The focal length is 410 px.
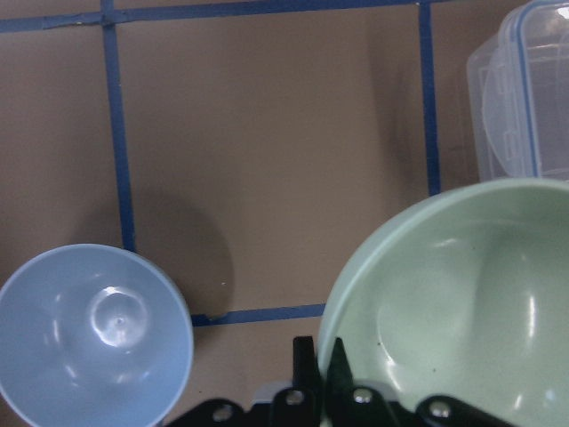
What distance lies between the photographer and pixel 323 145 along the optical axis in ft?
1.06

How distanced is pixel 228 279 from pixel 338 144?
137 millimetres

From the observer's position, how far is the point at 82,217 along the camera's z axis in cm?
32.3

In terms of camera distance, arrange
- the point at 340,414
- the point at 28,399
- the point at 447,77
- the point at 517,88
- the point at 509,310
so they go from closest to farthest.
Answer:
1. the point at 340,414
2. the point at 509,310
3. the point at 517,88
4. the point at 28,399
5. the point at 447,77

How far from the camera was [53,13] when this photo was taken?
1.022 feet

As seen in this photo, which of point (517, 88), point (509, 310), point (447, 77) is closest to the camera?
point (509, 310)

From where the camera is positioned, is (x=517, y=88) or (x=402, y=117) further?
(x=402, y=117)

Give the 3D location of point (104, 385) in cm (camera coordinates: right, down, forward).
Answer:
(-13.7, 13.0, 31.1)

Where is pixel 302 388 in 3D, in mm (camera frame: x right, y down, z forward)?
(5, 50, 117)

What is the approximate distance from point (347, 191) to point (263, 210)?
0.222 ft

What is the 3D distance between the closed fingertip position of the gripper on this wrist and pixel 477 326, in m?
0.09

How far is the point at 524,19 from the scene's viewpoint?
9.74 inches

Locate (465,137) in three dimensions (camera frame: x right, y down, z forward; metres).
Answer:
(0.141, -0.060, 0.327)

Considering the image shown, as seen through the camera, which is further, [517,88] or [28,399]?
[28,399]

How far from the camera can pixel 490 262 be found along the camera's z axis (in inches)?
7.32

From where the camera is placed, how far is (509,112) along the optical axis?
0.848 ft

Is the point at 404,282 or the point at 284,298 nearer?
the point at 404,282

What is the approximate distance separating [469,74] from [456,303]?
205 millimetres

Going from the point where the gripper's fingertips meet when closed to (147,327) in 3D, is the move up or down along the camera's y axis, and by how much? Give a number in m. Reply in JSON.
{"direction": "down", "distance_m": 0.029}

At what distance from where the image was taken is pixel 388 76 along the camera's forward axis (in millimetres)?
322

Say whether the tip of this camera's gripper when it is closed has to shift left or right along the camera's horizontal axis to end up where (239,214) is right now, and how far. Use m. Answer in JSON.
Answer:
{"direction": "left", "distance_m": 0.049}

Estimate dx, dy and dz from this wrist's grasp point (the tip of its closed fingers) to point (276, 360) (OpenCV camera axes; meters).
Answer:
(-0.020, 0.061, 0.174)

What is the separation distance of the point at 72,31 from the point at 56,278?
0.610ft

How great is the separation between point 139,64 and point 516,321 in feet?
0.99

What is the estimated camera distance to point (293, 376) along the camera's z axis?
0.13m

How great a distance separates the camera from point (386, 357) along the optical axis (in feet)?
0.63
